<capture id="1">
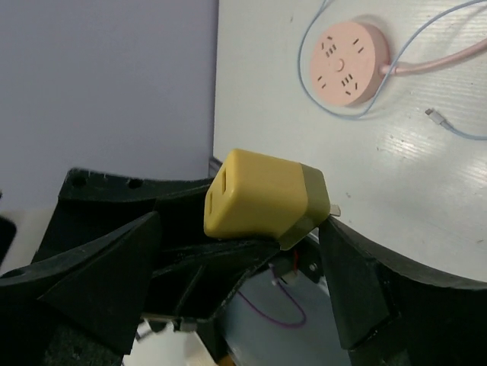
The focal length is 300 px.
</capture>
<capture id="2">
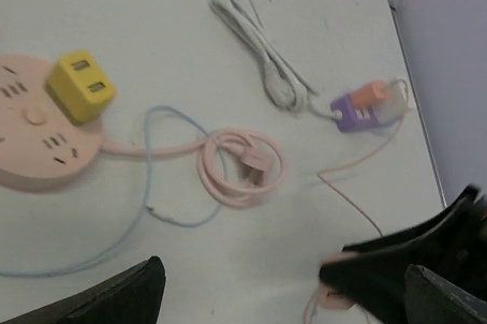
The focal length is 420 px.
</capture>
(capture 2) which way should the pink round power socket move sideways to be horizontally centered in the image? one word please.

right

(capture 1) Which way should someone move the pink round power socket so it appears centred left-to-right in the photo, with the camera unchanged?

left

